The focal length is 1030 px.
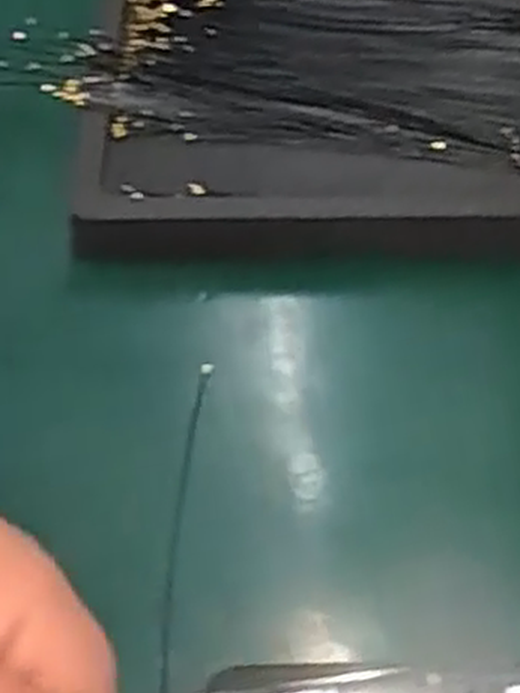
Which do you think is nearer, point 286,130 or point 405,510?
point 286,130

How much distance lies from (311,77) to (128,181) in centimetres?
8.6

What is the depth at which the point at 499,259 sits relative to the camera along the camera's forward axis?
0.357m

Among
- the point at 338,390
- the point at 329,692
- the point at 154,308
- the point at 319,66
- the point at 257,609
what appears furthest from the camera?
the point at 338,390

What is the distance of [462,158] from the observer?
366mm

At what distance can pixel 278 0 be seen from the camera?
41.2 cm

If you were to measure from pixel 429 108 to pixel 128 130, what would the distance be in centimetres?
11.3

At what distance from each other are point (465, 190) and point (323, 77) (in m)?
0.079

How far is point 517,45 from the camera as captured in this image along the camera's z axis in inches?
15.56

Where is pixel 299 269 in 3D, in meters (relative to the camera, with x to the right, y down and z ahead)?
(0.014, -0.027, 0.360)

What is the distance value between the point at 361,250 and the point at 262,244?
0.113 ft

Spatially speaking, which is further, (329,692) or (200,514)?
(200,514)

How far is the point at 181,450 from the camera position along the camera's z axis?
31.3 centimetres

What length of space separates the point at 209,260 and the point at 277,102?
0.072 meters

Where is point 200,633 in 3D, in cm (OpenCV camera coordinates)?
(-1.5, 7.4, 28.5)

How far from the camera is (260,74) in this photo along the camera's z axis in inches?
15.31

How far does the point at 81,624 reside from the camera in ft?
0.743

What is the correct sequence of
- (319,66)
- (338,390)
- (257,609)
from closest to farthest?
(257,609) → (319,66) → (338,390)

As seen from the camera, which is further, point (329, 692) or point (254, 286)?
point (254, 286)

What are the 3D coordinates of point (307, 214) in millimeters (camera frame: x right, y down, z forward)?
(16, -44, 343)

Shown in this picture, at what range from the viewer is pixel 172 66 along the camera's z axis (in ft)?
1.267

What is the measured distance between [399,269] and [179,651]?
0.150 meters

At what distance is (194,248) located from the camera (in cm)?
34.8
